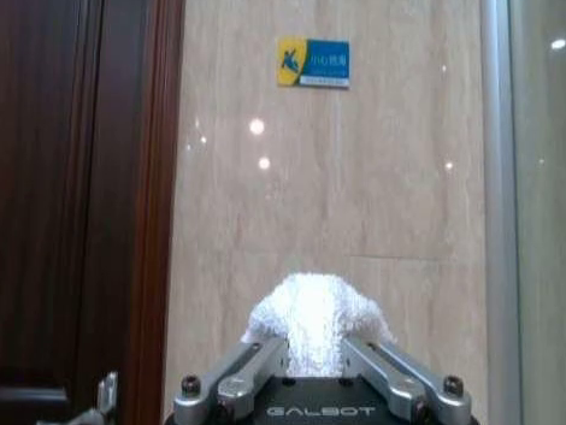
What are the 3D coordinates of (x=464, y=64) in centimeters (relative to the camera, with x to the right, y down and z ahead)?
(30.0, -18.4, 64.0)

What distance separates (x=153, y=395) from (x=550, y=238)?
58.2 cm

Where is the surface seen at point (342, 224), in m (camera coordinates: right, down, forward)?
(0.094, 0.014, 0.612)

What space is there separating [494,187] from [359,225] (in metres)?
0.215

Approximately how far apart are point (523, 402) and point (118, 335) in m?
0.637

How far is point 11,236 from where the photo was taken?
2.301 ft

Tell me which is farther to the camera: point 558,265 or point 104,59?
point 104,59

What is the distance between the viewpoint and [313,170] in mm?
621

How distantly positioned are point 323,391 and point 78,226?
677 mm

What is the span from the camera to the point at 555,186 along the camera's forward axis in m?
0.541

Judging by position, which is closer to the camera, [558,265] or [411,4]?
[558,265]

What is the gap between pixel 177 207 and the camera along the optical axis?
2.021 feet

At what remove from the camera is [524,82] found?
593 mm

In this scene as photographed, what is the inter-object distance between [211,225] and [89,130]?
29.2 centimetres

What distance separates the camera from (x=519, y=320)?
0.557m

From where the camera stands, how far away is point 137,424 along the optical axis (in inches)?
22.18

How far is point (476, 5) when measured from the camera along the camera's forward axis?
65.0 cm

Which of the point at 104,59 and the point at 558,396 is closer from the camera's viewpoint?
the point at 558,396

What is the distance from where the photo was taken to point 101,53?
2.388 feet

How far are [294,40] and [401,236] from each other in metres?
0.294

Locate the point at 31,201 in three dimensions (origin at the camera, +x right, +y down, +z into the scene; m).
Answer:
(-0.449, -0.015, 0.706)
